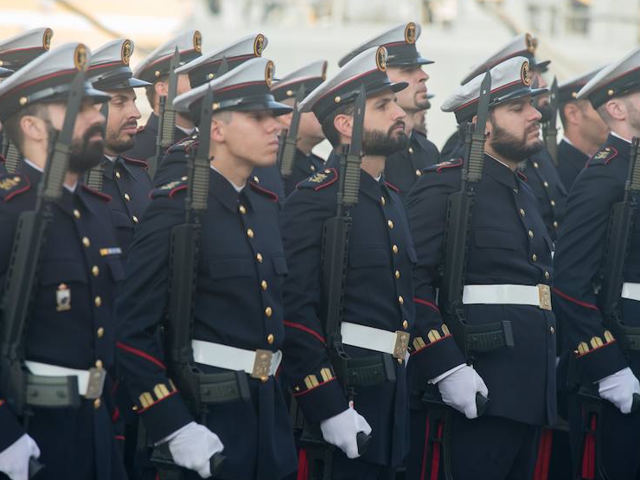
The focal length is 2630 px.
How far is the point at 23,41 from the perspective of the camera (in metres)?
11.2

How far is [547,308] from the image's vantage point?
10479mm

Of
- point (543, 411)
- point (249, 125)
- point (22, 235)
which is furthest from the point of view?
point (543, 411)

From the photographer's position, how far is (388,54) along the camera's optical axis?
12.5m

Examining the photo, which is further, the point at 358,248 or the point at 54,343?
the point at 358,248

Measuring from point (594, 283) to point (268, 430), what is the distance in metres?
3.25

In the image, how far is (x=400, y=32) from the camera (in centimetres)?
1251

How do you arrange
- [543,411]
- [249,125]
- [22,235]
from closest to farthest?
[22,235], [249,125], [543,411]

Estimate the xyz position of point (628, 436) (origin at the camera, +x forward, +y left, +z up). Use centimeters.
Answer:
(1124, -131, -84)

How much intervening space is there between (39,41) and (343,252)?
246 cm

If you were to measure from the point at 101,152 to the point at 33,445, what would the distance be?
3.16 ft

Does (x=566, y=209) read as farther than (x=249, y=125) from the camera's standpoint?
Yes

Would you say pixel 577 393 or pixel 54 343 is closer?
pixel 54 343

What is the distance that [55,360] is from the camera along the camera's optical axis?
7392mm

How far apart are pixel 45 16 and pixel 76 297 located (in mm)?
40868

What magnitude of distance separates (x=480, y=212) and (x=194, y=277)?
260cm

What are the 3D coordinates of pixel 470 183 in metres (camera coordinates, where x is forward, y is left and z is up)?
(10.39, -0.60, 0.22)

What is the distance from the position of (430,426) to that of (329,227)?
1.37 metres

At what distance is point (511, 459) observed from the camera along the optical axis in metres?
10.2

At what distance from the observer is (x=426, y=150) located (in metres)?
13.2

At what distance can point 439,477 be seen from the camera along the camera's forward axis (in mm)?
10320

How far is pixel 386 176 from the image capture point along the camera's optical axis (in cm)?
1270

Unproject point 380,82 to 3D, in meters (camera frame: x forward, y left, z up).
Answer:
(10.02, -0.23, 0.60)
